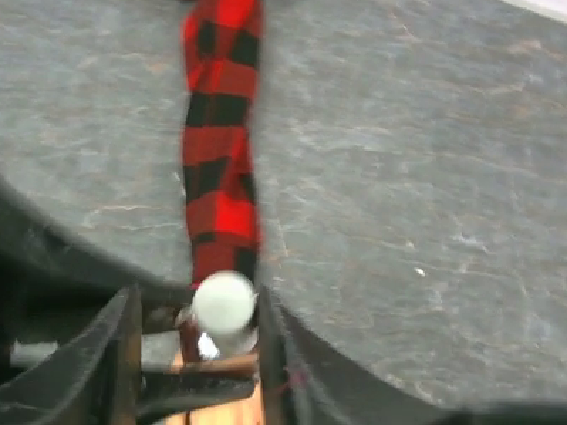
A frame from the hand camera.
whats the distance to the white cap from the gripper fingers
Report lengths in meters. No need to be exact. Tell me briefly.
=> Around 0.01 m to the white cap.
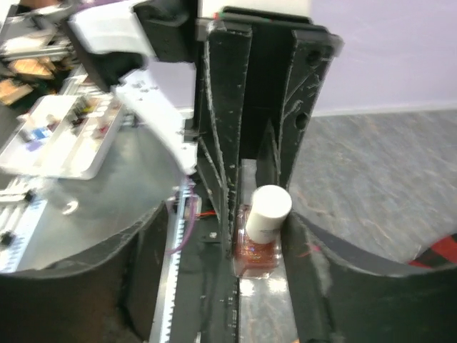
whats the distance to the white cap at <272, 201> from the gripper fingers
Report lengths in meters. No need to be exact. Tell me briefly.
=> Around 0.04 m to the white cap at <272, 201>.
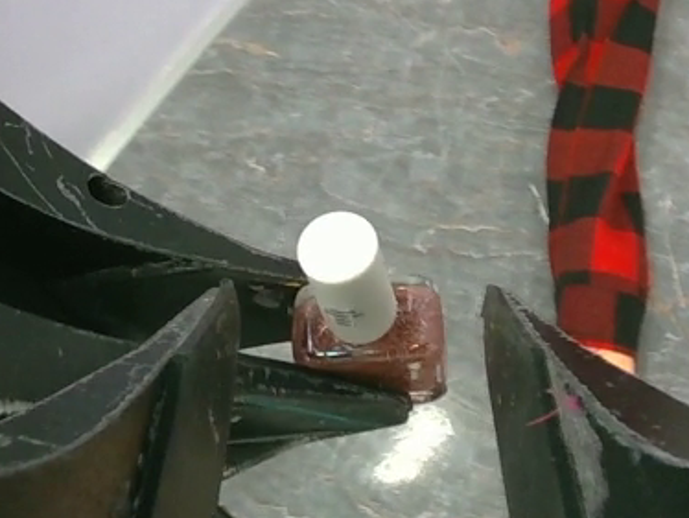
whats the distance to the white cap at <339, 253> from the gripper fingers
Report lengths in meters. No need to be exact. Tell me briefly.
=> Around 0.02 m to the white cap at <339, 253>.
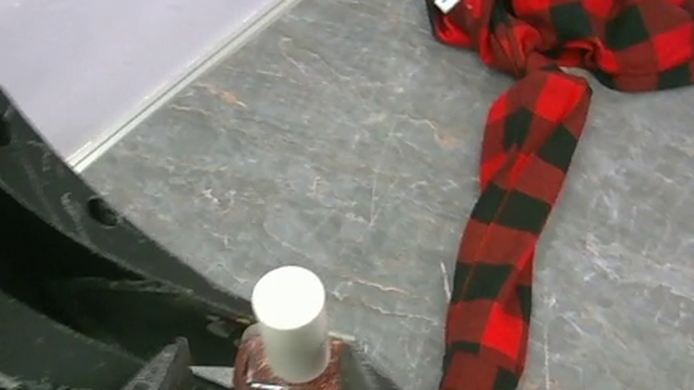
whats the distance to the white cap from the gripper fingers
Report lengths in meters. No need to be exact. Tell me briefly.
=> Around 0.02 m to the white cap.
